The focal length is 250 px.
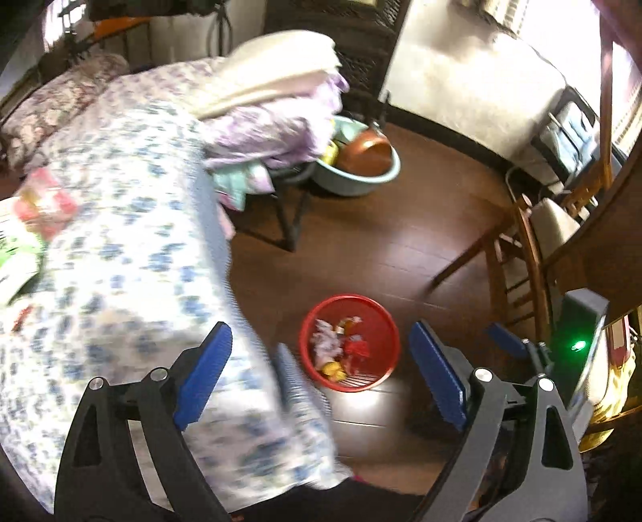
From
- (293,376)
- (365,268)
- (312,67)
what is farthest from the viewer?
(365,268)

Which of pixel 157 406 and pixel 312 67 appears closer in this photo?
pixel 157 406

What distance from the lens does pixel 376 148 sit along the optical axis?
2.500 feet

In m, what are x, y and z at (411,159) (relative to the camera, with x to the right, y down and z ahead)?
(0.453, -0.497, 1.125)

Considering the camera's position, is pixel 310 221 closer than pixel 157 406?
No

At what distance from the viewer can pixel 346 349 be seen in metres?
0.558

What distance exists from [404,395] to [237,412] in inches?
24.76

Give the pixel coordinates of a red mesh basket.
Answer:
(384, 321)

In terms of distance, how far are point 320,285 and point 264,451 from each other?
612mm

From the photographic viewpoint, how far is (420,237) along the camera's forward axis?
2.876 ft

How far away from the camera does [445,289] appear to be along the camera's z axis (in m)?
0.785

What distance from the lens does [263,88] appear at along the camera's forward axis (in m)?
0.385

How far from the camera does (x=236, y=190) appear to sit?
0.500m

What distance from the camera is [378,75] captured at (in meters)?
0.855

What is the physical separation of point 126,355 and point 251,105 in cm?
46.9

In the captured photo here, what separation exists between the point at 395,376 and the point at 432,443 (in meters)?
0.264

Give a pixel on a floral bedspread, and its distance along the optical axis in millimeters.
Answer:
(120, 241), 155 millimeters

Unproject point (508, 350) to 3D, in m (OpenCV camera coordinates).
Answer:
(0.193, 0.096, 0.188)

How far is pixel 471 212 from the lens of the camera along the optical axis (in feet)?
3.347
